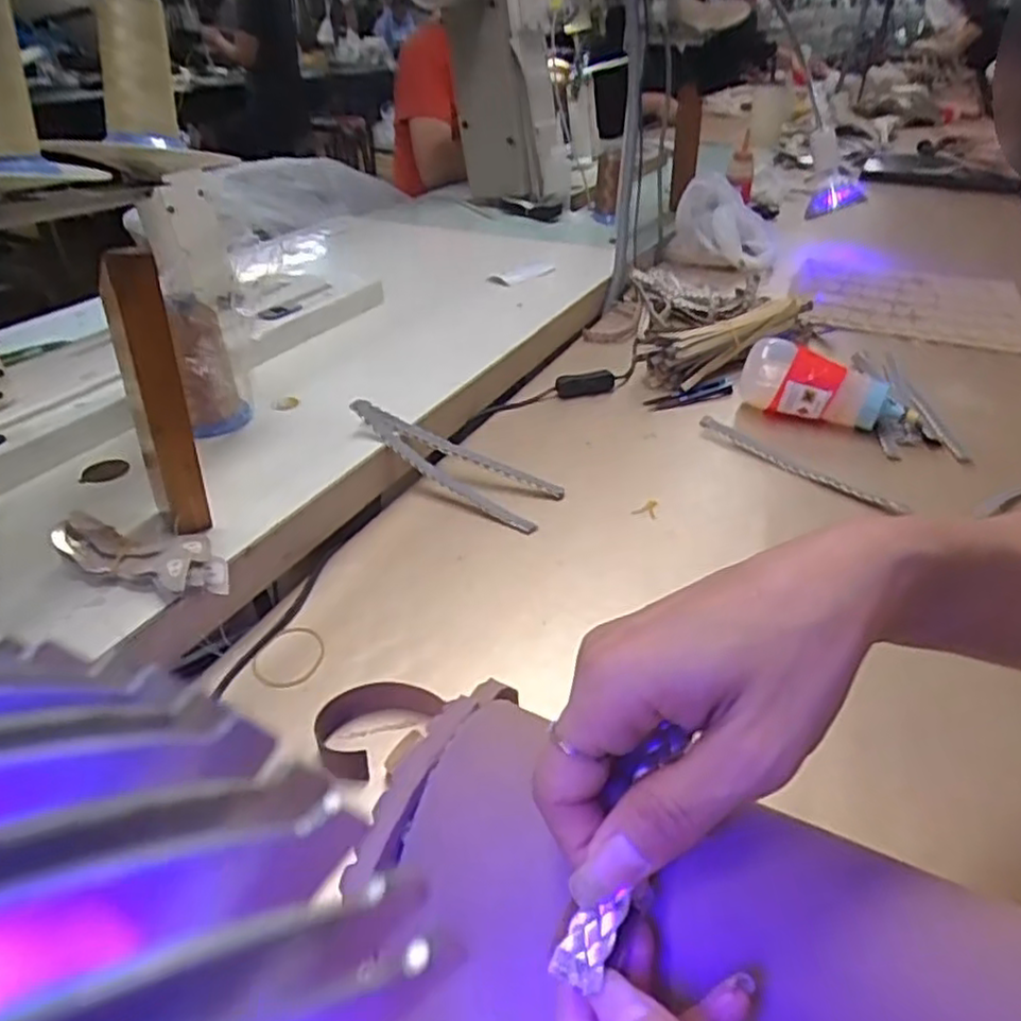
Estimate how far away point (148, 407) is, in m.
0.452
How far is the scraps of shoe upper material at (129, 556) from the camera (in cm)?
47.5
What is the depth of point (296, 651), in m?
0.458
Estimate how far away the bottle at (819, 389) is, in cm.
69.2
